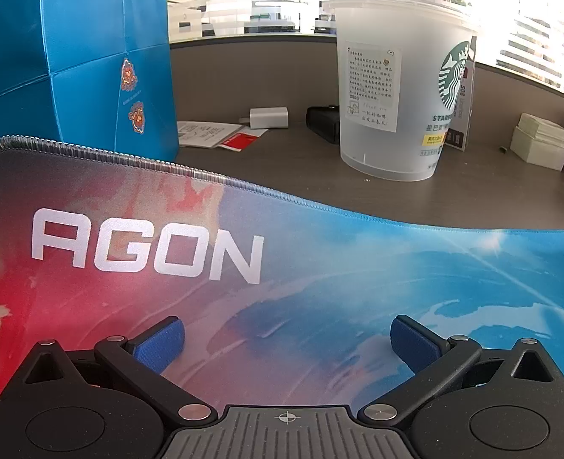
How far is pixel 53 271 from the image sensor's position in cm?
12.3

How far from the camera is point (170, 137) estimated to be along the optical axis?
13.02 inches

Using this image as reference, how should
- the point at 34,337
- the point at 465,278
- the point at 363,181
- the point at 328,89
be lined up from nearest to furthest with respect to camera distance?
the point at 34,337, the point at 465,278, the point at 363,181, the point at 328,89

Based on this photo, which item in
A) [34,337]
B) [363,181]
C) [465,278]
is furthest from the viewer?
[363,181]

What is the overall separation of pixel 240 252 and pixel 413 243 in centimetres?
12.0

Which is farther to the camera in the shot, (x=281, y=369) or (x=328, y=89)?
(x=328, y=89)

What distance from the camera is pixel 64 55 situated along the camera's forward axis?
10.7 centimetres

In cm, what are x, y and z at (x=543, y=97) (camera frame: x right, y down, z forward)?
(43.9, -23.0, 36.2)

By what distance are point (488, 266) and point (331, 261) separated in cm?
11.9

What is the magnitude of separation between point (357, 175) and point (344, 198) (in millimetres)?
51

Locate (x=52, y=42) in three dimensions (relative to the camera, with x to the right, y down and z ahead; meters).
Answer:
(-0.102, -0.084, 0.094)

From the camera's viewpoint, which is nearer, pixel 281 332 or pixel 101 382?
pixel 101 382

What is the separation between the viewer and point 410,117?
0.845 feet

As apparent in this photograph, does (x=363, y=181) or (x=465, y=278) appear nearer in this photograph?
(x=465, y=278)

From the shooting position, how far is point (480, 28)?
20.5cm

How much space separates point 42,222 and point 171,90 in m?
0.262

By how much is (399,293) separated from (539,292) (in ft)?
0.377

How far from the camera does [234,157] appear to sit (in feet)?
1.126

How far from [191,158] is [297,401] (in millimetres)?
290

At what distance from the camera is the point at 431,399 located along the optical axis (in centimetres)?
6.4

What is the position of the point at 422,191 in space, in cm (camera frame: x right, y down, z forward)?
(13.7, -3.8, 28.6)

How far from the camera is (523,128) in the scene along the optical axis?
1.269ft

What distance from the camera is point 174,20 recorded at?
2.839 ft
